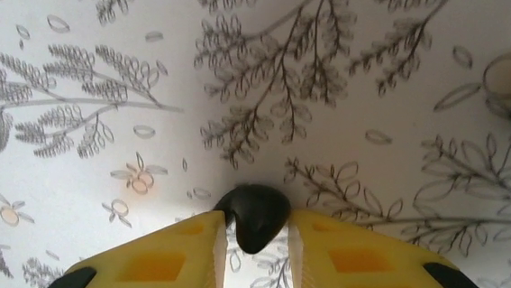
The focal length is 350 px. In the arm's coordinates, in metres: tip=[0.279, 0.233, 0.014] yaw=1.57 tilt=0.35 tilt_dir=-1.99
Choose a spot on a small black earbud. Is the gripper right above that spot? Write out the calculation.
Small black earbud: pixel (252, 211)
Spot straight below the gripper: (257, 226)
Gap right in the image ≈ 0.000 m
Gap up in the image ≈ 0.006 m
Image right, in the arm's axes = (cos(yaw), sin(yaw)) = (cos(1.57), sin(1.57)) = (0.001, 1.000)
Image up, in the arm's axes = (-sin(yaw), cos(yaw)) = (-1.000, 0.001)
Move = gap right · image right + gap up · image up = 0.000 · (0.001, 1.000) + 0.006 · (-1.000, 0.001) = (-0.006, 0.000) m
Goal = tip + move = (0.279, 0.233) + (-0.006, 0.000) = (0.273, 0.233) m
Length of the move = √((-0.006)² + 0.000²) = 0.006 m
Lined up (within 0.02 m)? 0.006 < 0.02, so yes
